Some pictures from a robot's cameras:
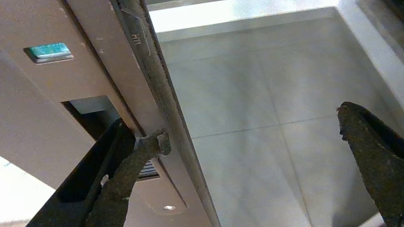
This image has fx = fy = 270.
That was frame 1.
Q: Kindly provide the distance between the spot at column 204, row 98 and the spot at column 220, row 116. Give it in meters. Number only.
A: 0.15
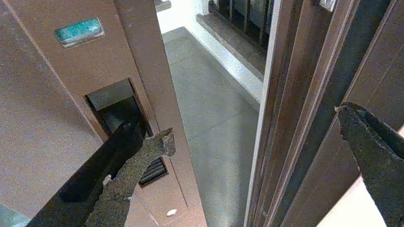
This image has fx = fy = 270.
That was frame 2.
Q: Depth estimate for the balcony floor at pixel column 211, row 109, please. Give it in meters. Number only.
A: 1.50
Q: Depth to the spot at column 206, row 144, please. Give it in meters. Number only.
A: 1.37
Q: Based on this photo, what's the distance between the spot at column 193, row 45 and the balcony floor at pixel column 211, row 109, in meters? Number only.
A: 0.56
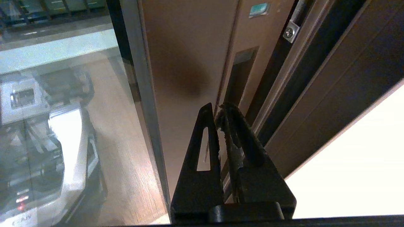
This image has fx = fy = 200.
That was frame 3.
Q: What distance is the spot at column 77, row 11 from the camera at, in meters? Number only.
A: 1.52
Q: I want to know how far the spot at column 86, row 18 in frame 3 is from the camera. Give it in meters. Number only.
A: 1.53
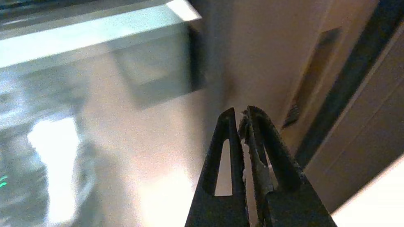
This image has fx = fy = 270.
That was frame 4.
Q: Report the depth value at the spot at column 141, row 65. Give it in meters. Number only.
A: 1.71
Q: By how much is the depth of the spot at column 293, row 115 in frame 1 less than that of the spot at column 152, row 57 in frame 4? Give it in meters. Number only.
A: 0.38
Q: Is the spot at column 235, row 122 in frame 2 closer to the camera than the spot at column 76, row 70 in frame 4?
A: Yes.
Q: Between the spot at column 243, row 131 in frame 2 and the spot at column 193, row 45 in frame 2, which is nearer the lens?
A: spot at column 243, row 131 in frame 2
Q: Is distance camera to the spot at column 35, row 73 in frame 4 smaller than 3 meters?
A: Yes.
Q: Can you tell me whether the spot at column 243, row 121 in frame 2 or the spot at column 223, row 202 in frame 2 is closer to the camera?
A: spot at column 223, row 202 in frame 2
